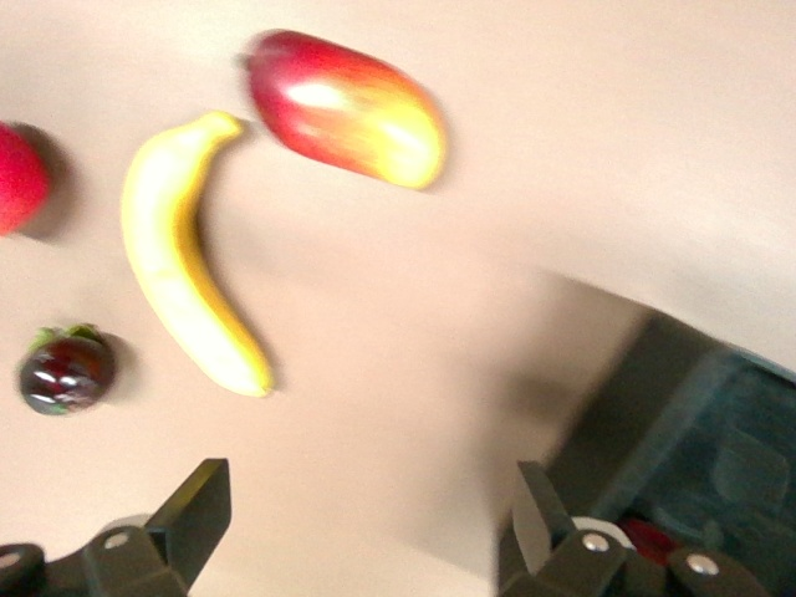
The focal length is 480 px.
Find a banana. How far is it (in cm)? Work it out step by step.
Location: (167, 174)
Endpoints: (176, 128), (205, 371)
Apparent span = √((205 - 176)² + (371 - 128)²) = 245 px
Real span ≈ 16.0 cm
Depth = focal length × real span / apparent span = 480 × 16.0 / 245 = 31.3 cm
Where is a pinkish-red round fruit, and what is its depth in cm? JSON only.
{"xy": [23, 174], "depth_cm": 30.7}
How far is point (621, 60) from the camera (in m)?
0.28
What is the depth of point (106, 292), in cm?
36.3
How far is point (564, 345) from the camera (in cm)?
33.3
